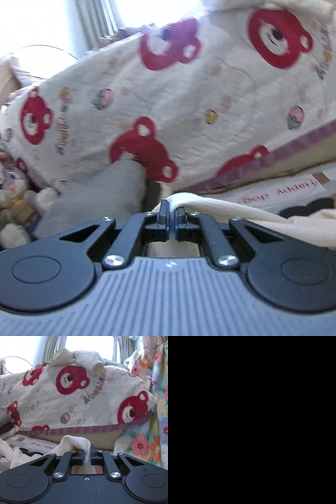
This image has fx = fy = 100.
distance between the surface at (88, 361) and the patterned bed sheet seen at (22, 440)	750 mm
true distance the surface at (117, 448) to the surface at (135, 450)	125 mm
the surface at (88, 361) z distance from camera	490 mm
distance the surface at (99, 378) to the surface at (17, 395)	678 mm
